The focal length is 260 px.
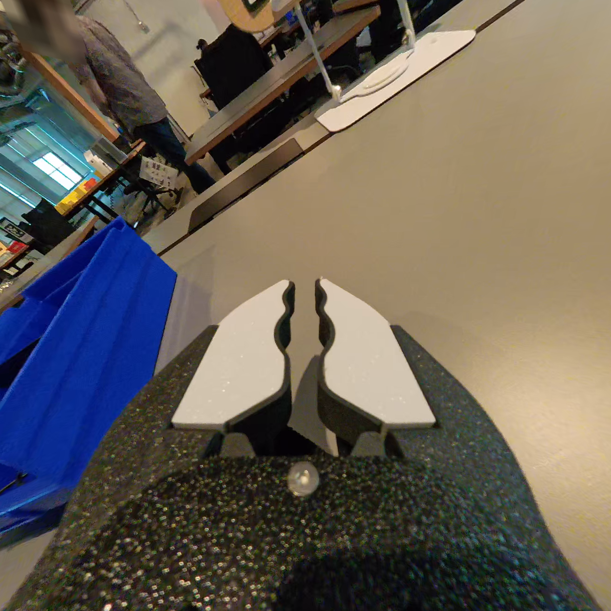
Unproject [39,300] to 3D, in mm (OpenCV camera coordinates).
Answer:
(-401, -7, 387)

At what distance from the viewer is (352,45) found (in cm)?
132.6

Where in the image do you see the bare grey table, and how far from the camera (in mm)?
(430, 231), 202 mm

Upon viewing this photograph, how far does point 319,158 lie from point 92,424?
406mm

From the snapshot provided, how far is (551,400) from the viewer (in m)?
0.12

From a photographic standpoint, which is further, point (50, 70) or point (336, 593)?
point (50, 70)

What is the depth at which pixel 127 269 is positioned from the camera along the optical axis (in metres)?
0.30

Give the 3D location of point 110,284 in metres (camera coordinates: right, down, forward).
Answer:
(-0.206, -0.022, 0.271)

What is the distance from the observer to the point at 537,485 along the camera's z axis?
10.3 centimetres

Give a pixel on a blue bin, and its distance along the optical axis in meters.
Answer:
(82, 347), 0.218 meters

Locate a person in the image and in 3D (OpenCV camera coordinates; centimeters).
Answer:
[132,86], at (-134.1, -170.1, 198.7)

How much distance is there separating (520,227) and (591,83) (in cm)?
15.9

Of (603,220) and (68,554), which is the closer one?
(68,554)

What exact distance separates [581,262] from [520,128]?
0.15 meters

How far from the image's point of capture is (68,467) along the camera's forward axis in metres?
0.18

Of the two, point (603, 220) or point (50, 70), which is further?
point (50, 70)

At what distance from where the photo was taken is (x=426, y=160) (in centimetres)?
25.4

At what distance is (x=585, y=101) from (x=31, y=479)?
54.8cm

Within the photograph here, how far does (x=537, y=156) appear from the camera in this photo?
19.2 centimetres

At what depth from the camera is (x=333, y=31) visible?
1406 mm
